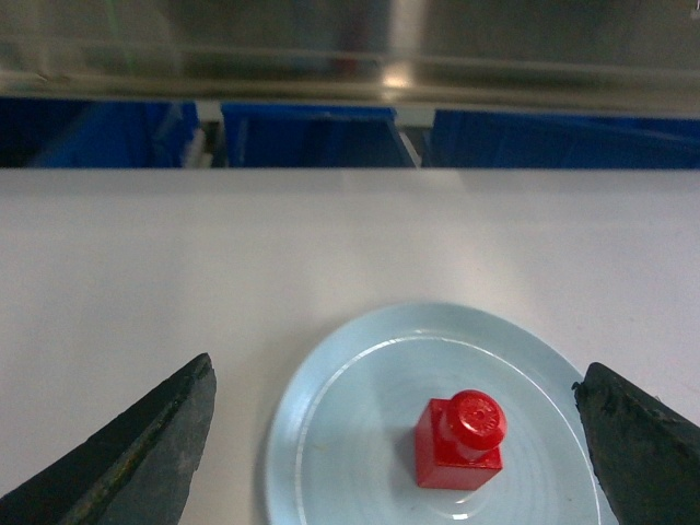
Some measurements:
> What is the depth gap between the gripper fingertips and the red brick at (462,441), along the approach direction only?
approximately 0.044 m
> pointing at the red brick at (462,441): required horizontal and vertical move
right 0.033 m; down 0.079 m
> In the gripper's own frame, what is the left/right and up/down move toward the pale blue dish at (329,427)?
left 0.025 m; down 0.115 m
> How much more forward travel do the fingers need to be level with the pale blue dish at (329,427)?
approximately 0.081 m
